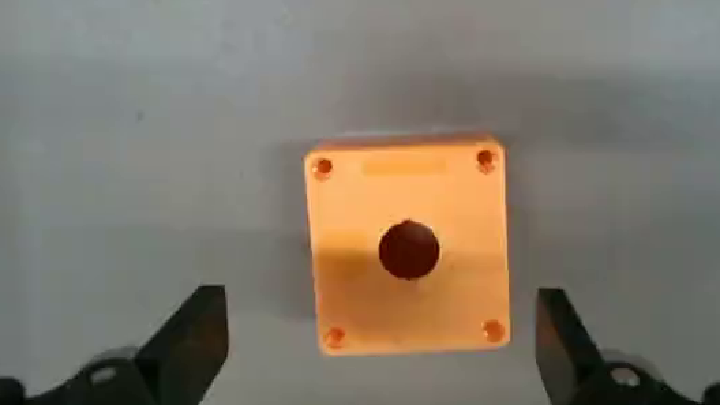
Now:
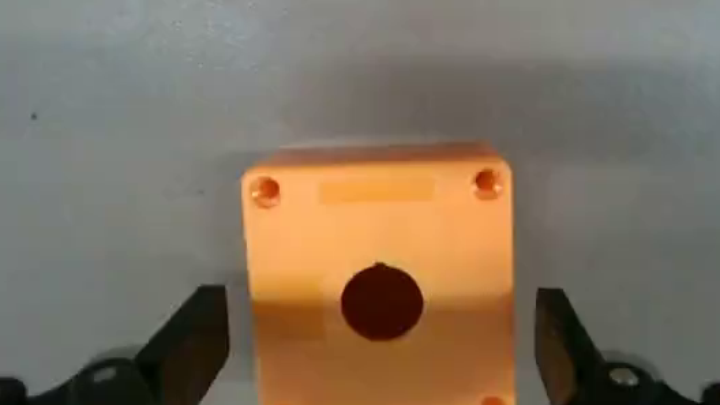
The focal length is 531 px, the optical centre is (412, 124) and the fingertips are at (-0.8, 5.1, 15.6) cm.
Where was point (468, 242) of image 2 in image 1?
[472, 202]
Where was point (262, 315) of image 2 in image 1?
[320, 261]
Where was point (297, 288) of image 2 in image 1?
[347, 239]
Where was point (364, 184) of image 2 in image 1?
[395, 161]
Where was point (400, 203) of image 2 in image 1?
[421, 175]
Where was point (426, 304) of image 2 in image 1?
[441, 250]
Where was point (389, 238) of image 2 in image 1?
[414, 201]
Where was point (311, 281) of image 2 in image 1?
[357, 234]
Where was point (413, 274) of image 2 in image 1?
[432, 227]
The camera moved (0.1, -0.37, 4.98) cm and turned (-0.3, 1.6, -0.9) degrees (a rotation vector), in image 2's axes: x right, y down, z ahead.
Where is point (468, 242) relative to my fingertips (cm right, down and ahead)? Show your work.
Same point in image 1: (472, 202)
Lens distortion: small
Without the rotation = (472, 202) rotated by (0.3, -1.6, 0.9) degrees = (456, 200)
Disparity in y = 200 - 242 = -42 px
Pixels from centre = 200 - 124 = 76 px
Depth = (focal length × move down - pixels from centre × move ahead) / disparity = (531 × (-0.37) - 76 × 4.98) / (-42) = (-196.47 - 378.48) / (-42) = -574.95 / (-42) = 13.7 cm
Right of the camera = (x - centre x) × depth / focal length = (468 - 412) × 13.7 / 531 = 1.4 cm
Down from the camera = (y - centre y) × depth / focal length = (242 - 124) × 13.7 / 531 = 3.0 cm
Offset = (right, down, depth) - fingertips = (1.4, 3.0, 13.7) - (-0.8, 5.1, 15.6) = (2.2, -2.1, -1.9) cm
Between the fingers? no
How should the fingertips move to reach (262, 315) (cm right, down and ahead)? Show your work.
Same point in image 1: (320, 261)
Lens distortion: small
Without the rotation = (320, 261) rotated by (0.3, -1.6, 0.9) degrees = (303, 257)
Disparity in y = 257 - 315 = -58 px
Pixels from centre = 257 - 124 = 133 px
Depth = (focal length × move down - pixels from centre × move ahead) / disparity = (531 × (-0.37) - 133 × 4.98) / (-58) = (-196.47 - 662.34) / (-58) = -858.81 / (-58) = 14.8 cm
Right of the camera = (x - centre x) × depth / focal length = (262 - 412) × 14.8 / 531 = -4.2 cm
Down from the camera = (y - centre y) × depth / focal length = (315 - 124) × 14.8 / 531 = 5.3 cm
Offset = (right, down, depth) - fingertips = (-4.2, 5.3, 14.8) - (-0.8, 5.1, 15.6) = (-3.4, 0.2, -0.8) cm
Between the fingers? maybe
